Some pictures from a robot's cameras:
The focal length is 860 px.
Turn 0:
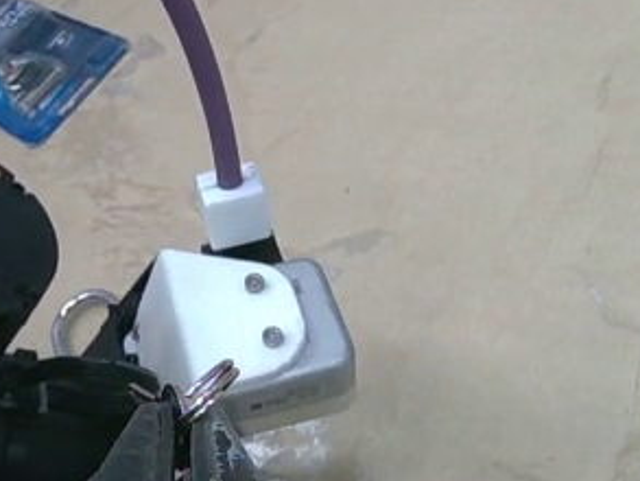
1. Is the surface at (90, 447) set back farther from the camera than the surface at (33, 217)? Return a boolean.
True
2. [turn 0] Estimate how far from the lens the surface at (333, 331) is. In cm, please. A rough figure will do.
The camera sees the surface at (333, 331) at a depth of 24 centimeters.
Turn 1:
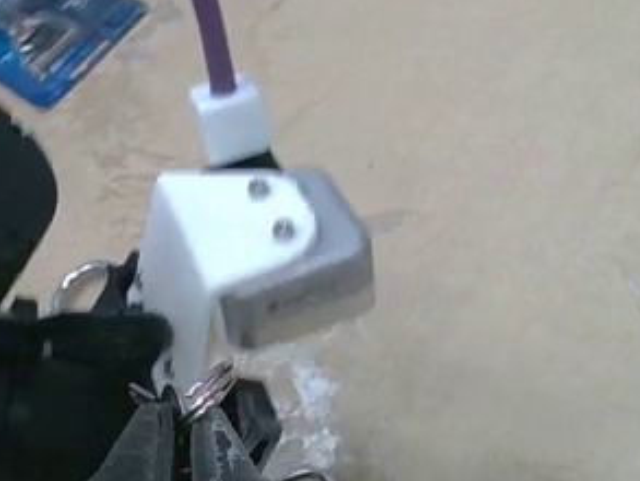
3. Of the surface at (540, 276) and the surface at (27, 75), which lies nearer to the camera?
For the surface at (540, 276) versus the surface at (27, 75), closer to the camera is the surface at (540, 276).
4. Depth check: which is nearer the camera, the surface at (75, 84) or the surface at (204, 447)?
Between the surface at (204, 447) and the surface at (75, 84), the nearer to the camera turns out to be the surface at (204, 447).
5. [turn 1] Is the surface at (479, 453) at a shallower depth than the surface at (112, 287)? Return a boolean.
False
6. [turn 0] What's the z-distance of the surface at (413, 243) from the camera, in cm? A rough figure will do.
Relative to the camera, the surface at (413, 243) sits at a depth of 44 centimeters.
